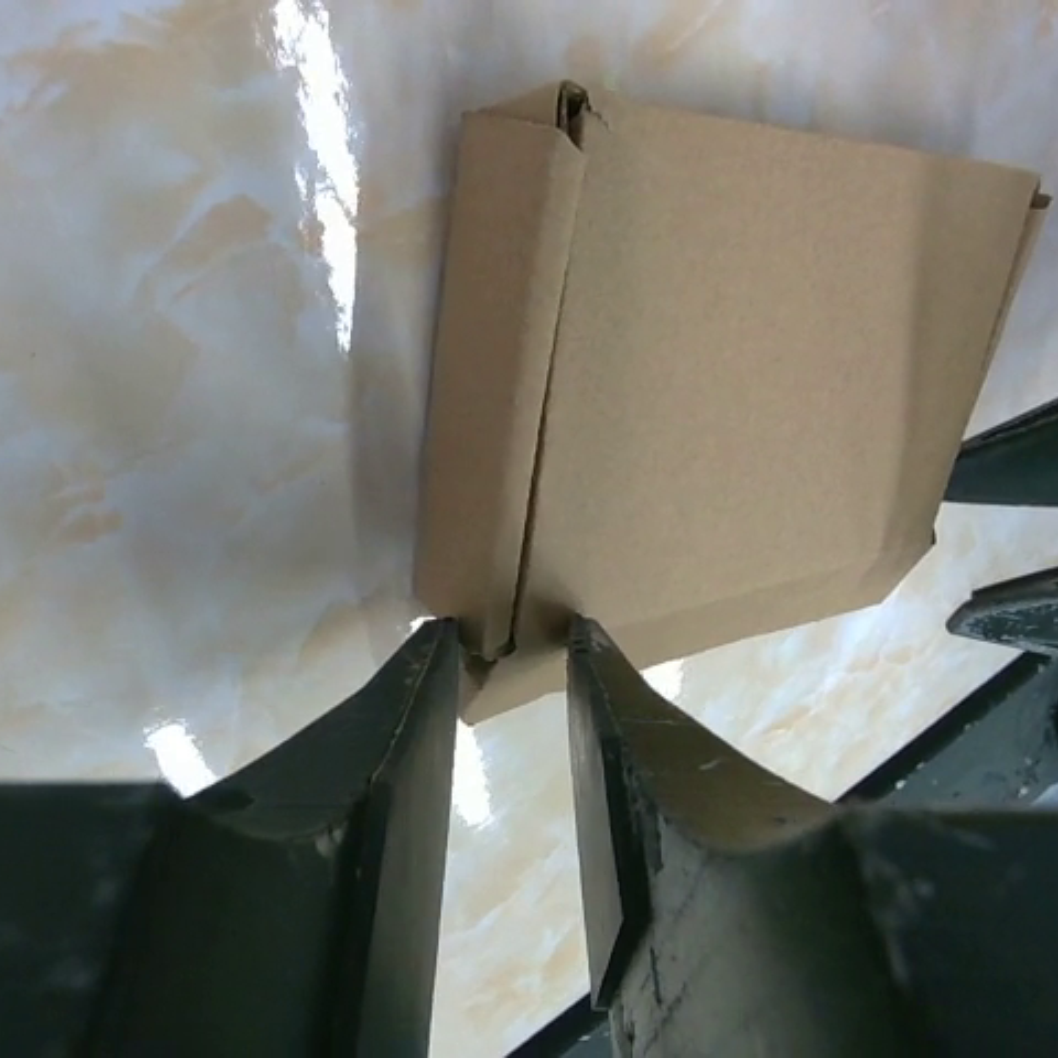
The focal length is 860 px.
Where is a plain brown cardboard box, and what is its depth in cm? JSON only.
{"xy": [721, 329], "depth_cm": 14.1}
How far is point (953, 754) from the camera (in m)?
0.367
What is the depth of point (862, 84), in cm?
17.3
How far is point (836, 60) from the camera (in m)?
0.166
